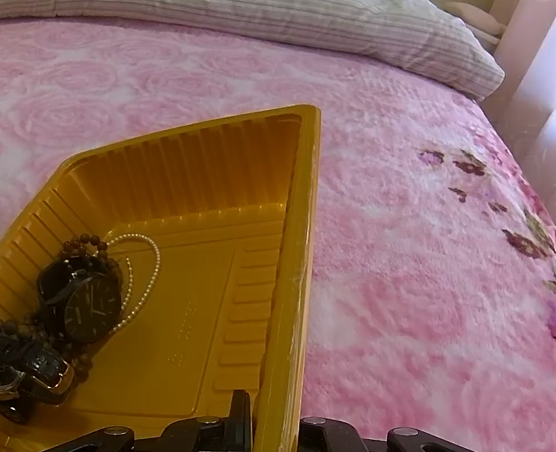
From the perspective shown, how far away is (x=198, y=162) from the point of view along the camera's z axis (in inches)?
11.82

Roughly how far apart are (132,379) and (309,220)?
5.05 inches

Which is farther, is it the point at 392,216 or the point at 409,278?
the point at 392,216

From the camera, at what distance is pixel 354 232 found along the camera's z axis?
376 mm

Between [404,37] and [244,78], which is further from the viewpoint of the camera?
[404,37]

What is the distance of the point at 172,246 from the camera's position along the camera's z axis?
28.9 centimetres

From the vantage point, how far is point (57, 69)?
0.522m

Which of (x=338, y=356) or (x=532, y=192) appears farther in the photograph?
(x=532, y=192)

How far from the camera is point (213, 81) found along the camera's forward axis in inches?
22.05

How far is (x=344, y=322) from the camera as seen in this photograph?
29.6cm

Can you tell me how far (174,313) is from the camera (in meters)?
0.237

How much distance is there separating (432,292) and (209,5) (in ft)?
1.960

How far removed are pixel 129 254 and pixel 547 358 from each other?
36.7 centimetres

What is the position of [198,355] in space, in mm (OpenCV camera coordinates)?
(-42, 67, 208)

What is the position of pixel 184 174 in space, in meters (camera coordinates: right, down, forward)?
(-0.068, -0.040, 0.304)

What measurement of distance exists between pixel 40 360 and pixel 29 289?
0.089 m

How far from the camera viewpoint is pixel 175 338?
0.724 feet
